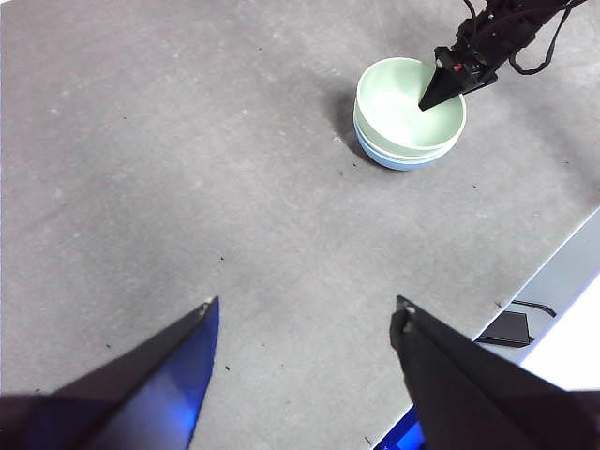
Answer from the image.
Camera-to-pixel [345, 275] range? 50.3 cm.
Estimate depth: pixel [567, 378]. 49.1 cm.
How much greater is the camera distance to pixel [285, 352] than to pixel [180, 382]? 35.7 cm.
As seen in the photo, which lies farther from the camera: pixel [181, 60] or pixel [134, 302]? Pixel [181, 60].
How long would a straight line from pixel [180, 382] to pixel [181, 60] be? 61.2 cm.
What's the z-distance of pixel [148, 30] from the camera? 64.1 cm.
